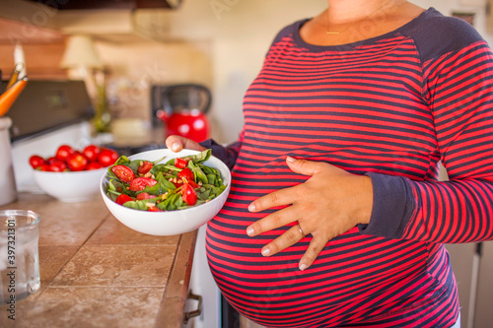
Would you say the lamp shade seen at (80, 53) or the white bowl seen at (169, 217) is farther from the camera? Farther: the lamp shade
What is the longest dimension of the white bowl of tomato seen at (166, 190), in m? I make the white bowl of tomato seen at (166, 190) about 0.185m.
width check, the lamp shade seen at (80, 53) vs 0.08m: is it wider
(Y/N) Y
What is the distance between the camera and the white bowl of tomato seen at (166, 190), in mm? Close to 813mm.
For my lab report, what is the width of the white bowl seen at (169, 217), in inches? My estimate is 6.3in.
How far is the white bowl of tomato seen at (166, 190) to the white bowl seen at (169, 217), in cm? About 6.8cm, straight-line.
